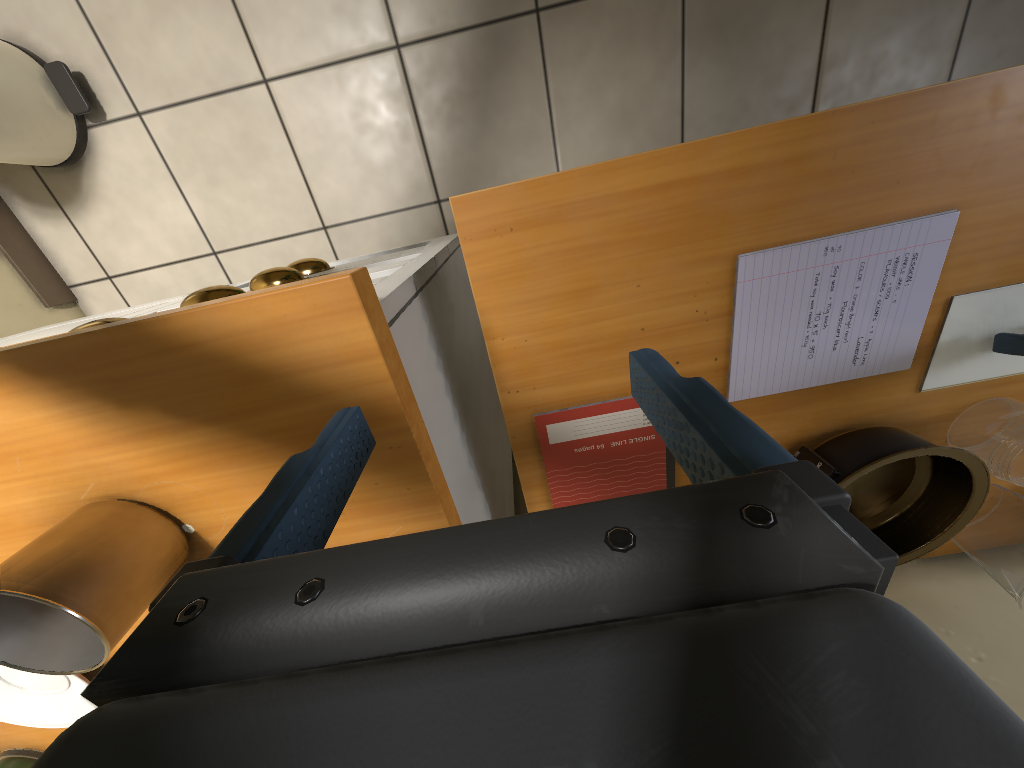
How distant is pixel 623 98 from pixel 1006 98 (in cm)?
77.4

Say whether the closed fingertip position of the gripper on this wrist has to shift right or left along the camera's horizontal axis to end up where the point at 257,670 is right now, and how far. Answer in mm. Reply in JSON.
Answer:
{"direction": "left", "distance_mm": 28}

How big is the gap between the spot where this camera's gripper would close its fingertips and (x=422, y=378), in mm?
207

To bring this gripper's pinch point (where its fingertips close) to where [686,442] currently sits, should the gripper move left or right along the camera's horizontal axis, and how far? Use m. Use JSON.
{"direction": "right", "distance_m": 0.055}

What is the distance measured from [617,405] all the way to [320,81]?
105.0cm

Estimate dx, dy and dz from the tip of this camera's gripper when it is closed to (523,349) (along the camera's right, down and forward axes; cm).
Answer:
(1.9, -4.4, 24.5)

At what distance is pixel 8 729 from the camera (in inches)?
17.08

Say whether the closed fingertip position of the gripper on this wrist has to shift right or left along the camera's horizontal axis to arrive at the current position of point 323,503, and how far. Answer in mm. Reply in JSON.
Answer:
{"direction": "left", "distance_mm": 53}

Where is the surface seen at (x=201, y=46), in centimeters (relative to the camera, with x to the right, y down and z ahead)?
(-71.4, -77.7, 84.1)

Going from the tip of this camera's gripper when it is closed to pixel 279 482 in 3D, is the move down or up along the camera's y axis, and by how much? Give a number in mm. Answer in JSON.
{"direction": "down", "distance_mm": 24}

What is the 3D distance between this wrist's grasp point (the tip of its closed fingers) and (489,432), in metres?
0.550

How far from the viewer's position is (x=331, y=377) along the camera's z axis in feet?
0.794

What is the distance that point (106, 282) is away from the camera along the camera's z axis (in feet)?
3.499

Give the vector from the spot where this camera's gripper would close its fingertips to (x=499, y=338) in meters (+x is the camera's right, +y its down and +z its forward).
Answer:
(-0.007, -0.055, 0.239)

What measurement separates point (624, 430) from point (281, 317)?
367 millimetres

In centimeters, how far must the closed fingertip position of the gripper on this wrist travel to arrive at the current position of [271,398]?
18.3

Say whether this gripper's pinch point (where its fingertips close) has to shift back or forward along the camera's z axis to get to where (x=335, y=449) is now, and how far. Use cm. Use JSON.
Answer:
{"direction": "back", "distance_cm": 2.5}

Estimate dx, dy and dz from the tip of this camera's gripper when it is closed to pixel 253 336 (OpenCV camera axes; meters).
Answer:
(-0.154, -0.036, 0.075)

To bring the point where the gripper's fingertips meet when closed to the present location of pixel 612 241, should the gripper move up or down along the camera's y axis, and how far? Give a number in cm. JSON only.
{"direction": "up", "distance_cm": 14.3}

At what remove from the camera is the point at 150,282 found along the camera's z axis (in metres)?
1.070
